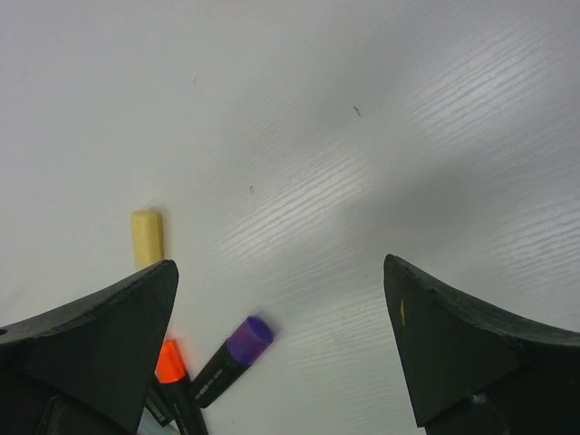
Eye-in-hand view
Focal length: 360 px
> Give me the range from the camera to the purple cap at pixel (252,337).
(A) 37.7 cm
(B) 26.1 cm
B
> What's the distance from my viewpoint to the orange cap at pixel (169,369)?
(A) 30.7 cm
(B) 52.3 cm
A
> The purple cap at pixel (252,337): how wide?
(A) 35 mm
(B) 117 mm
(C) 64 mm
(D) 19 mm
A
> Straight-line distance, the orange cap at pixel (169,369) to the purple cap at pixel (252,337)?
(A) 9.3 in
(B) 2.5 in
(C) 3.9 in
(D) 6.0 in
C
